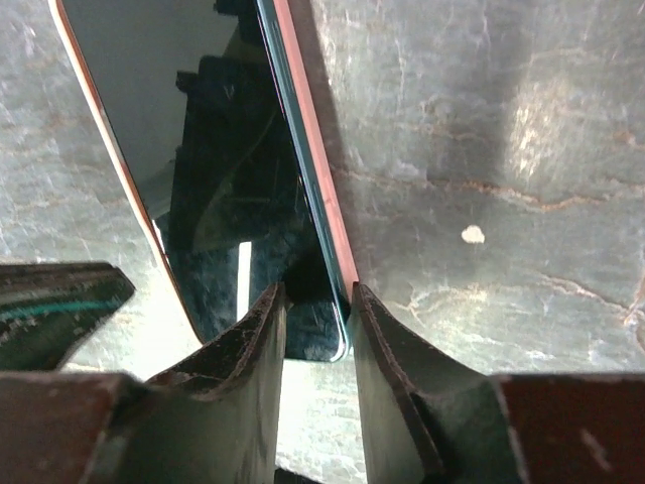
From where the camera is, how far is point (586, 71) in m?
0.115

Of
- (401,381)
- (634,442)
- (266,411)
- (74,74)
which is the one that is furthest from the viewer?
(74,74)

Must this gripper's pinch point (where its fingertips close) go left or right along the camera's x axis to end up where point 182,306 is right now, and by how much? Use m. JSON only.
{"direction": "left", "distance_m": 0.055}

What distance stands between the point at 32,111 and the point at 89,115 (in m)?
0.028

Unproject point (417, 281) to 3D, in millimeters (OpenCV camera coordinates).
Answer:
(34, 14, 155)

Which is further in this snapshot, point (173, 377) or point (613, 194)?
point (613, 194)

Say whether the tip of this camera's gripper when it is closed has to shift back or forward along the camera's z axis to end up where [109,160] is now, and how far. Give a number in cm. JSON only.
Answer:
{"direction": "forward", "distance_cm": 2.4}

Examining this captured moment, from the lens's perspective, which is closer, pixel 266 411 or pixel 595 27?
pixel 266 411

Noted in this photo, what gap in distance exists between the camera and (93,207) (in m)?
0.186

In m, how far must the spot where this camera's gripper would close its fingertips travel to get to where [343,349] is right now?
0.027

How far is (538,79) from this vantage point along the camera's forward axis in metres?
0.119

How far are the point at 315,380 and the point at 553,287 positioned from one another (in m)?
0.103

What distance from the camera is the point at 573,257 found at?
5.34 inches

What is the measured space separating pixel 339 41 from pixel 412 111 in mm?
30

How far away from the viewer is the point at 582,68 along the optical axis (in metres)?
0.115

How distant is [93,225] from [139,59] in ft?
0.276

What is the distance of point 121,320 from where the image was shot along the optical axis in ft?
0.691

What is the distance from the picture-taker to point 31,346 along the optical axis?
0.133 meters

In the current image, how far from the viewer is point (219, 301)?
17.0cm

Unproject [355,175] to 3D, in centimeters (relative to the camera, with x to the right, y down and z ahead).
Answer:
(1.1, -2.2, 14.6)

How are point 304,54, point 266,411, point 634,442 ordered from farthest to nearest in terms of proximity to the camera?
point 304,54 → point 266,411 → point 634,442

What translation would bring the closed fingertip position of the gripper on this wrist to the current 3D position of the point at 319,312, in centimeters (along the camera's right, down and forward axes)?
(0.0, 0.7, 0.7)

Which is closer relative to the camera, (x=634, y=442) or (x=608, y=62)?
(x=634, y=442)

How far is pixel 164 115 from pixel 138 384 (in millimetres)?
124

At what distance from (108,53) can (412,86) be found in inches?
3.86

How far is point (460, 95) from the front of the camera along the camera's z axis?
0.414 ft

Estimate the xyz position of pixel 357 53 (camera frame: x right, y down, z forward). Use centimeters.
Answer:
(1.0, -5.6, 13.0)
